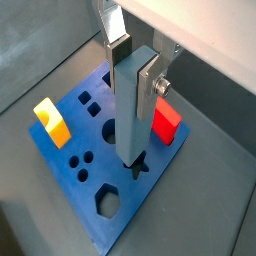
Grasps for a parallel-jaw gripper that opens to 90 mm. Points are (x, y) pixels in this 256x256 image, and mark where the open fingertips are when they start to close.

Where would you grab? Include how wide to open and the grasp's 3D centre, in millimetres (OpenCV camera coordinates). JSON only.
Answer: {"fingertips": [[46, 135], [67, 113]], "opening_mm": 47, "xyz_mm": [-125, -6, 286]}

